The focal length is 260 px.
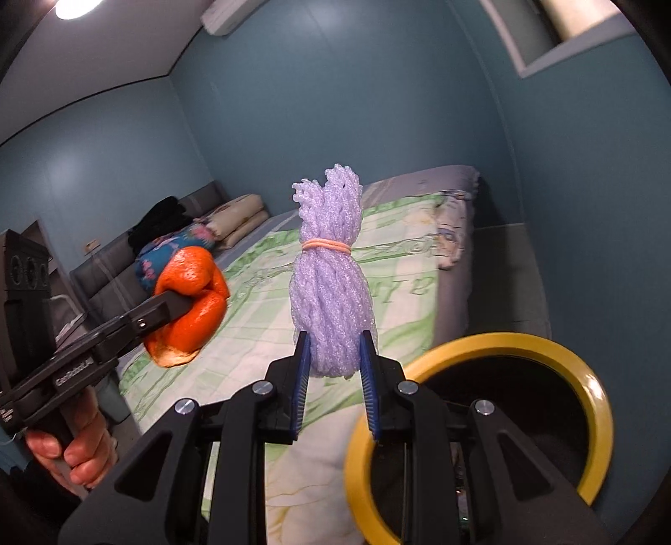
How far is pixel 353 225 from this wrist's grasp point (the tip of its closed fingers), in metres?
0.066

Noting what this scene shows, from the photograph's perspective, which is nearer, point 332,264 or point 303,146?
point 332,264

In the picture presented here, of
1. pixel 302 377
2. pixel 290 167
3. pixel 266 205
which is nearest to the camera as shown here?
pixel 302 377

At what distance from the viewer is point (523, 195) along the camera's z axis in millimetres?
1151

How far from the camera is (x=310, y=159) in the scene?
6.101 feet

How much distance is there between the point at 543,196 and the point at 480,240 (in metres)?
0.761

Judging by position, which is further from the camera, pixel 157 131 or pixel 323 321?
pixel 157 131

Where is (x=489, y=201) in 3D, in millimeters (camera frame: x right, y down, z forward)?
(987, -455, 1397)

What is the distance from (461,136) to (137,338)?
5.496 ft

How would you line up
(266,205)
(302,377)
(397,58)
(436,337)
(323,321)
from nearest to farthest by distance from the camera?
(302,377) → (323,321) → (436,337) → (397,58) → (266,205)

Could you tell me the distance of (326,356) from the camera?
116mm

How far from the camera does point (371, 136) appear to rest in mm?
1538

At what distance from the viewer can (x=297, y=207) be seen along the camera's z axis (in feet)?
7.212

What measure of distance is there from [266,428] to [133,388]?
952 mm

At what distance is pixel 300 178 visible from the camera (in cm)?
200.9

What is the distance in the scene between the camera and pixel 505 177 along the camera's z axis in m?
1.255

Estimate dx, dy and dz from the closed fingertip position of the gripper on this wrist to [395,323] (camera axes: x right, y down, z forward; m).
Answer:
(0.110, 0.058, 0.336)

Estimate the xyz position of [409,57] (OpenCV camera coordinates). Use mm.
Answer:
(445, -1288, 1095)

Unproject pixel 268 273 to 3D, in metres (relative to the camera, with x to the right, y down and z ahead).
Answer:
(-0.254, 0.005, 0.963)

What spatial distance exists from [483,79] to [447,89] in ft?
0.788

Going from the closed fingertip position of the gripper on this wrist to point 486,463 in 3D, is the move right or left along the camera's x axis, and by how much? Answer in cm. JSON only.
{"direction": "right", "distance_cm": 3.8}

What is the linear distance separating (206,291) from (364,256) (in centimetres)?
61.6

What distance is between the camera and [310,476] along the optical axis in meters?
0.256

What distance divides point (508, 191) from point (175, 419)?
176.3cm

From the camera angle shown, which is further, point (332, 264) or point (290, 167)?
point (290, 167)

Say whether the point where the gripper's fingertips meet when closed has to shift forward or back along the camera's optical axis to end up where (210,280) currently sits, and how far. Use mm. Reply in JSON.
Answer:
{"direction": "forward", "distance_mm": 23}

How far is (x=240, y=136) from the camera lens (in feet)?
6.635
